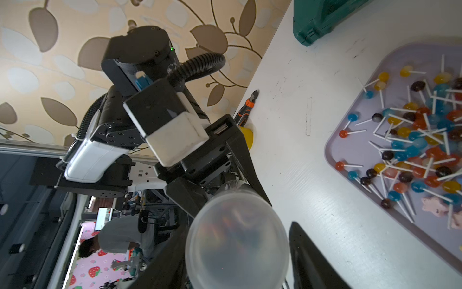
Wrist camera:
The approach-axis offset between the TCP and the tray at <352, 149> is 19.9cm.
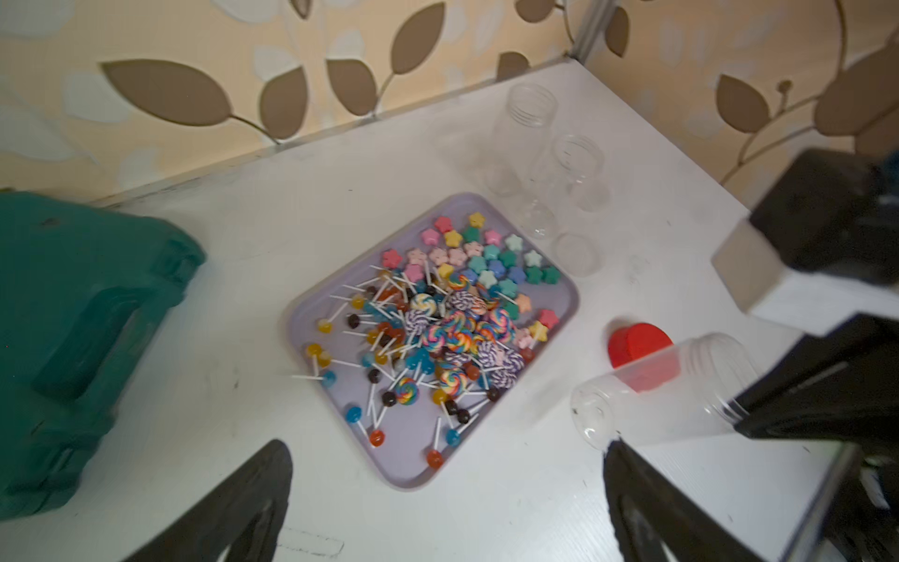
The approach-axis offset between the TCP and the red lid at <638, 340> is 23.6cm.
